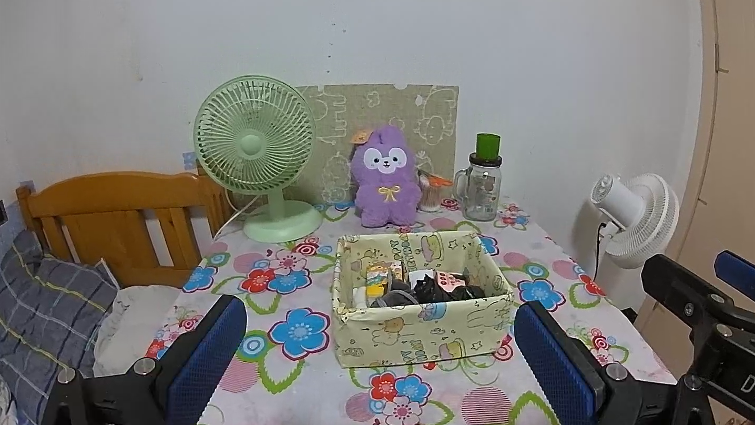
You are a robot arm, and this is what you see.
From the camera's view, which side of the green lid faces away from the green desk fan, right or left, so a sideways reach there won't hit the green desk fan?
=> right
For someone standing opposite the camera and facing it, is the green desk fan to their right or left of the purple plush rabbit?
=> right
